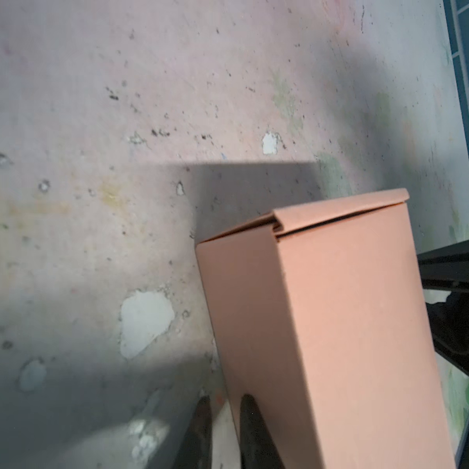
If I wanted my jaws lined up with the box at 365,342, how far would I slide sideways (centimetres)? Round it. Taken left-right from the claw, the box at 365,342 is located 5 cm to the right.
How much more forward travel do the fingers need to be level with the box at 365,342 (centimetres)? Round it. For the fingertips to be even with the box at 365,342, the arm must advance 1 cm.
